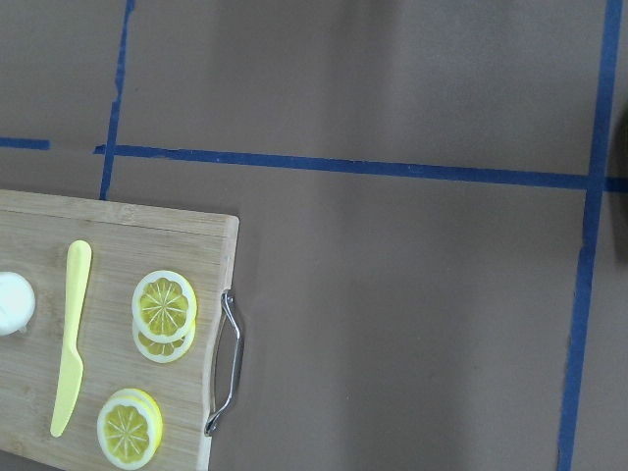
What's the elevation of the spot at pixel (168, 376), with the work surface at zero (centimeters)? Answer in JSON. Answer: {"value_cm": 1.7}
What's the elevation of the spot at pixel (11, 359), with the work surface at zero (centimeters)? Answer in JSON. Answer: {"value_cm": 1.7}
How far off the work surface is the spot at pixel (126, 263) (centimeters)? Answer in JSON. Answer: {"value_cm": 1.6}
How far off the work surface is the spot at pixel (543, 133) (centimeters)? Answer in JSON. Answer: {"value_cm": 0.0}
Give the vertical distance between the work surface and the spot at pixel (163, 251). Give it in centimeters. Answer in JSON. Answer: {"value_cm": 1.6}
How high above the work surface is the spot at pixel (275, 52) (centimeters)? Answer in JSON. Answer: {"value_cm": 0.0}
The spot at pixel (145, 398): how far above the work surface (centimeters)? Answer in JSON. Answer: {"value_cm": 2.0}
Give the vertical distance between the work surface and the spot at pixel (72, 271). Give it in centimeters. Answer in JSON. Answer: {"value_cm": 2.4}
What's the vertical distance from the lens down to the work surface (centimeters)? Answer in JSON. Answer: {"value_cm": 34.9}
